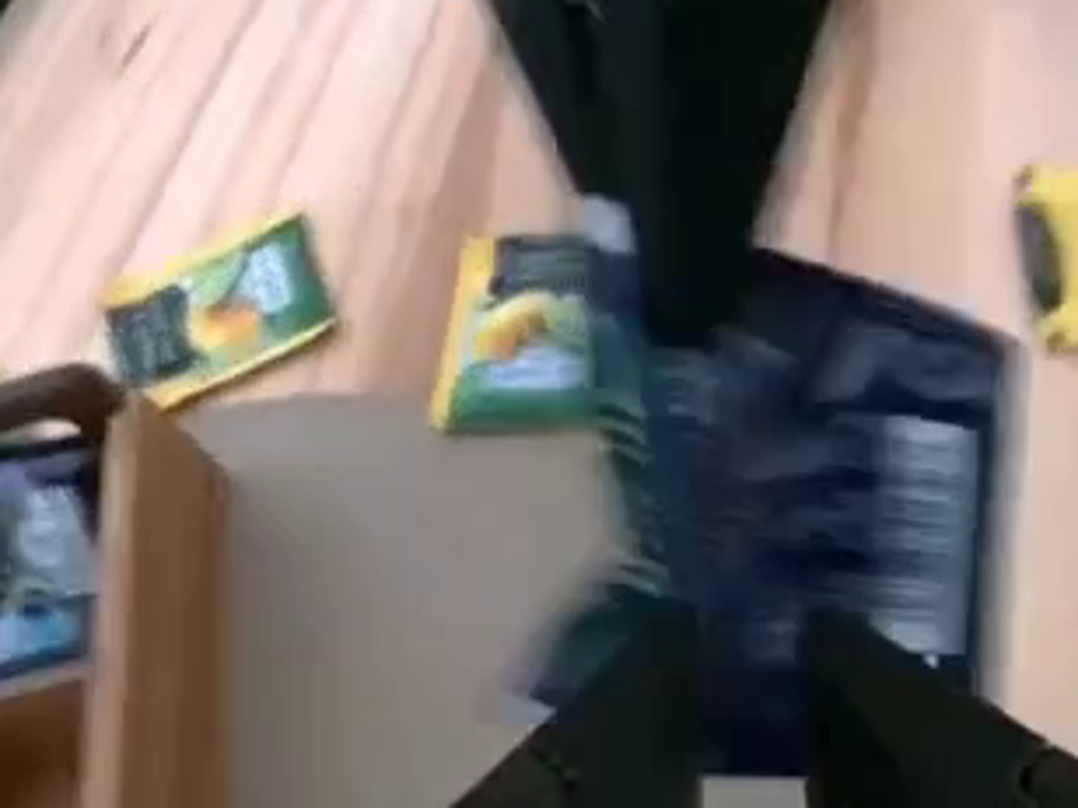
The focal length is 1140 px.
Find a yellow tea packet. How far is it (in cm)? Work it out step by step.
Location: (215, 316)
Edges: (115, 356), (320, 276)
Span in pixels = √((320 - 115)² + (356 - 276)²) = 220 px
True span ≈ 7.6 cm
Depth = focal length × true span / span in pixels = 1140 × 7.6 / 220 = 39.4 cm
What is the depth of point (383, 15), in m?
0.459
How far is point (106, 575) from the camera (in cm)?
28.0
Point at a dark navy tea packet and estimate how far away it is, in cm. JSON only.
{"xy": [806, 435], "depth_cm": 13.0}
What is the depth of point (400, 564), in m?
0.326
